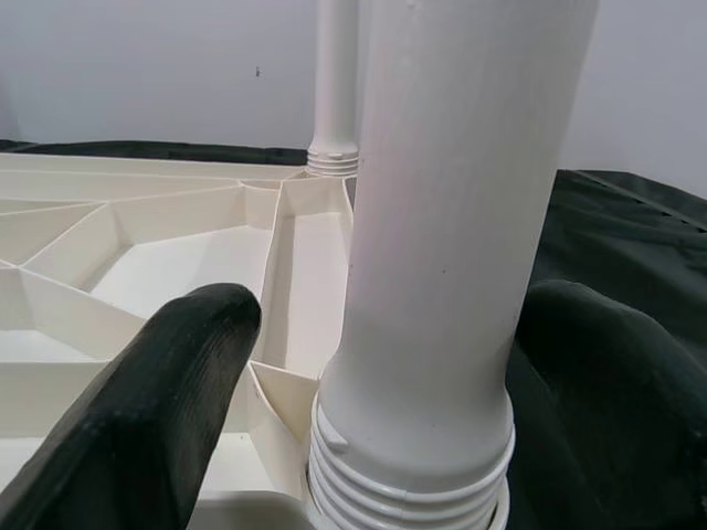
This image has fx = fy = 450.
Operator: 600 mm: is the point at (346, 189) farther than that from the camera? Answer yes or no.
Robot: No
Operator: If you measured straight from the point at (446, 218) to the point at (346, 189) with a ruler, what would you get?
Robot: 340 mm
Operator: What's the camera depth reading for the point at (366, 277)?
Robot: 74 mm
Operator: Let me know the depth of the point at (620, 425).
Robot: 70 mm
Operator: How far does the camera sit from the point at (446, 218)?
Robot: 65 mm
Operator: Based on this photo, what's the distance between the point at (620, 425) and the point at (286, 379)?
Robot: 83 mm
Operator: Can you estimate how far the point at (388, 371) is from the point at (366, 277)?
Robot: 17 mm
